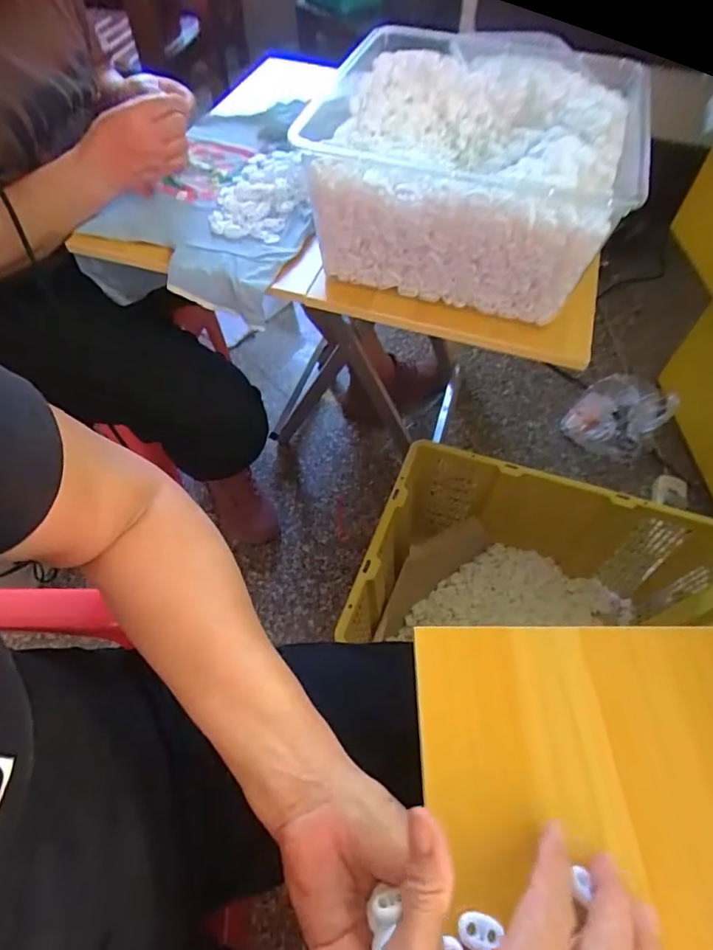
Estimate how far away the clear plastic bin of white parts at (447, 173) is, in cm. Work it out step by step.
Edges: (289, 137), (650, 137)
Physical size ≈ 40.6 cm
Size in pixels = 650 - 289 = 361 px
Focal length ≈ 500 px
Depth = focal length * physical size / size in pixels = 500 * 40.6 / 361 = 56.2 cm
